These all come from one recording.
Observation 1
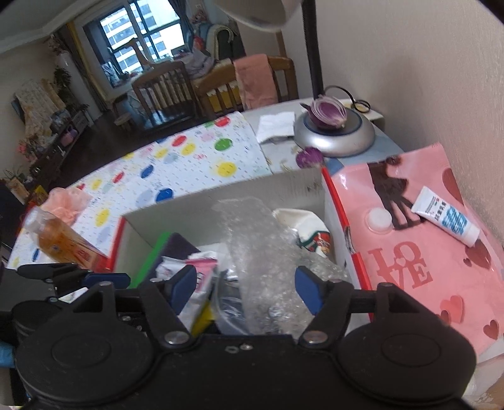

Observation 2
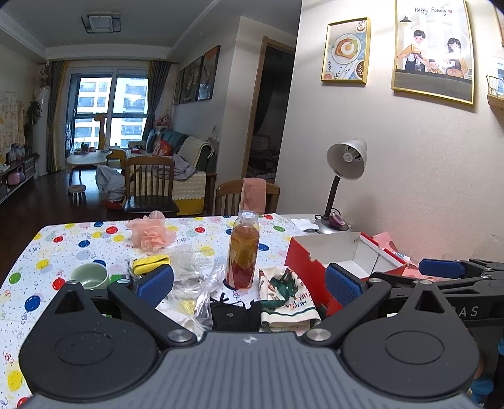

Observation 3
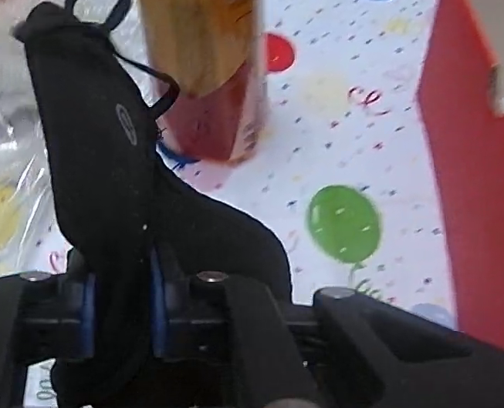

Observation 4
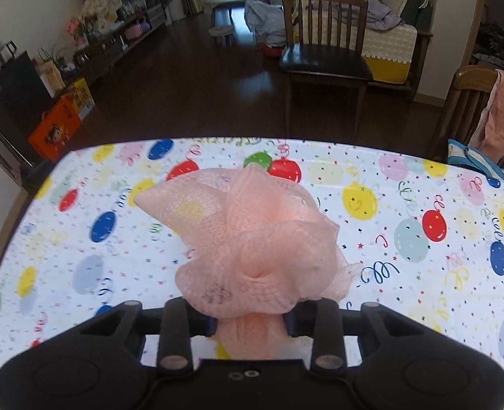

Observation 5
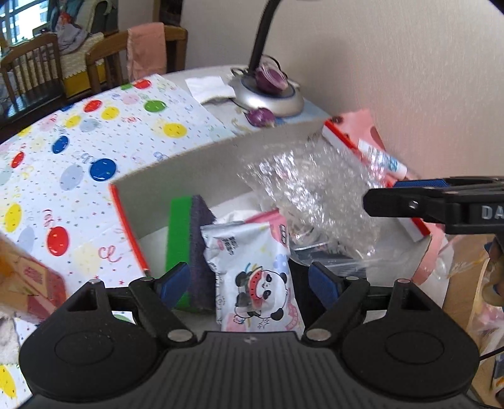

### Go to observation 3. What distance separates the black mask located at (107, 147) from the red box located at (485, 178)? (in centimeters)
20.5cm

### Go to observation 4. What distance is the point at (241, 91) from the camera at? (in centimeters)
175.7cm

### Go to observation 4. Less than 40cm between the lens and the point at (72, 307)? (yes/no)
yes

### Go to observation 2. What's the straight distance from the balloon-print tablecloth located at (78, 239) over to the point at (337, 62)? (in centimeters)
138.0cm

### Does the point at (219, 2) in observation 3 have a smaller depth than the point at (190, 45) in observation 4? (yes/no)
yes

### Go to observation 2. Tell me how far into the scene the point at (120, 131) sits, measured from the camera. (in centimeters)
427.3cm

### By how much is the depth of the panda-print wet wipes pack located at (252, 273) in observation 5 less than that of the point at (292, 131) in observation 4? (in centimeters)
122.2cm

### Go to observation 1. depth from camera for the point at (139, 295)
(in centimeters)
8.3cm

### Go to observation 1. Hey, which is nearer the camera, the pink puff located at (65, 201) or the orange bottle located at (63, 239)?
the orange bottle

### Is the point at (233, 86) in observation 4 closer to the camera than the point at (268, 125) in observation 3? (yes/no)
no

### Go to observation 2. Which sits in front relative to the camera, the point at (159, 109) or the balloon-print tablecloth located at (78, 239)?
the balloon-print tablecloth located at (78, 239)

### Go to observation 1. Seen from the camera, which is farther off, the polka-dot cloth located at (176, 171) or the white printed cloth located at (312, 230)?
the polka-dot cloth

